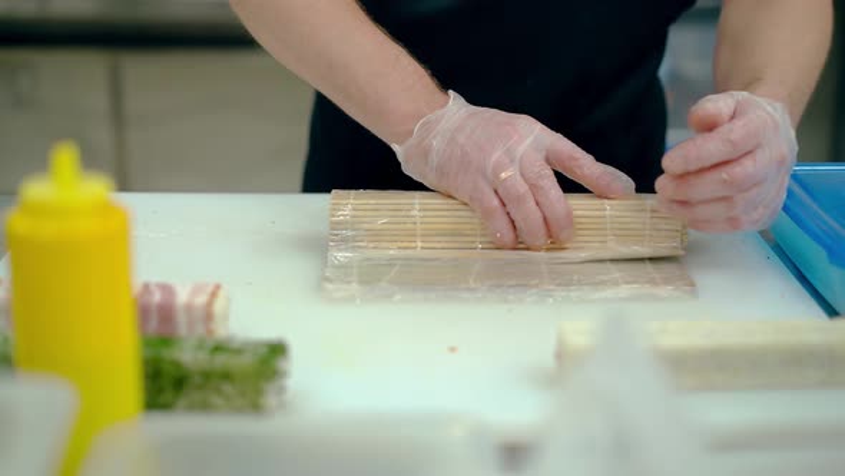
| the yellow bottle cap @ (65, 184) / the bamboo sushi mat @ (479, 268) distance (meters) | 0.41 |
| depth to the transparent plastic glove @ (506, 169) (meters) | 1.22 |
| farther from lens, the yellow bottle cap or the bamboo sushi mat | bamboo sushi mat |
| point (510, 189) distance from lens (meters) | 1.21 |
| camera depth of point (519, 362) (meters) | 1.08 |
